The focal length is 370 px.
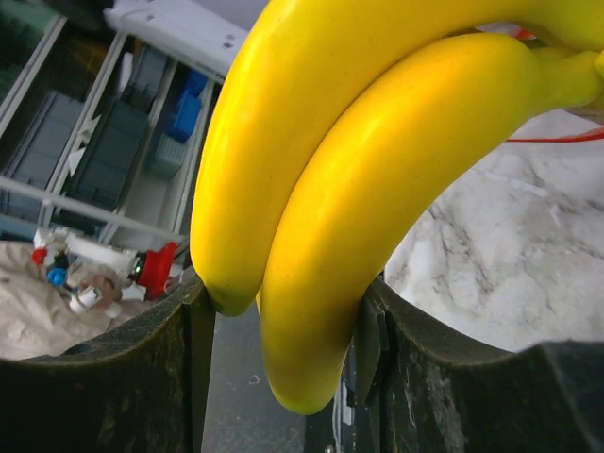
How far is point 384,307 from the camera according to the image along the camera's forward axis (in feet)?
0.328

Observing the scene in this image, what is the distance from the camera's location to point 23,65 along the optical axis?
1896 millimetres

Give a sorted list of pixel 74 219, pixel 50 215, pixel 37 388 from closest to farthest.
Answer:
pixel 37 388 < pixel 50 215 < pixel 74 219

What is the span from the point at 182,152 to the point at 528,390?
8.230 ft

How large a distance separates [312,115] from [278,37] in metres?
0.020

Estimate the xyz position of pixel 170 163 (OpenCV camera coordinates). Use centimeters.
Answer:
(-83.5, -40.4, 232.0)

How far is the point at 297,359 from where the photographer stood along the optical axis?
0.127 meters

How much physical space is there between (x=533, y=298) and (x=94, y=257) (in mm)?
1050

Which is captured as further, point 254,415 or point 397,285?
point 254,415

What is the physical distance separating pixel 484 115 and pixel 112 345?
9.9 cm

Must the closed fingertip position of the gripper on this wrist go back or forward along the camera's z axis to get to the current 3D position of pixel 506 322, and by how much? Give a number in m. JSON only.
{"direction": "forward", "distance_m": 0.137}

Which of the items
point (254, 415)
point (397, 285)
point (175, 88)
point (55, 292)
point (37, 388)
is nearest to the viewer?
point (37, 388)

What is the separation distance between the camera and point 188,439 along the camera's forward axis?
100mm

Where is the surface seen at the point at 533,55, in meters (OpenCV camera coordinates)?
(0.059, -0.044, 0.094)

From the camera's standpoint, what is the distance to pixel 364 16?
3.40 inches

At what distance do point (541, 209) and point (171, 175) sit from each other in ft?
7.840

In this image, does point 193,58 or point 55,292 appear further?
point 55,292

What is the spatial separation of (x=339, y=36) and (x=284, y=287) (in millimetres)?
70

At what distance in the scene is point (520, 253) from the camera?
0.966ft

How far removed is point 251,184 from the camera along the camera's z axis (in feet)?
0.334

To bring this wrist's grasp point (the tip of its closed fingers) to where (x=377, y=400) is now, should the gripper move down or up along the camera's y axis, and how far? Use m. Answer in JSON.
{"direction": "down", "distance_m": 0.029}

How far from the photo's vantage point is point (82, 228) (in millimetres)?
2164

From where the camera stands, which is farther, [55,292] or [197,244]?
[55,292]

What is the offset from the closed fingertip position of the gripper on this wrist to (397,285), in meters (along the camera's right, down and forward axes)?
(0.105, 0.042, 0.240)

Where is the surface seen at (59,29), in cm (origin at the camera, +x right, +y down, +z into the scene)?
(-134.4, -109.4, 202.3)

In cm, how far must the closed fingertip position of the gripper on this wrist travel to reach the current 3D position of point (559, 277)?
22.5

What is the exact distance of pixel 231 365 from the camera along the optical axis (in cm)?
62.8
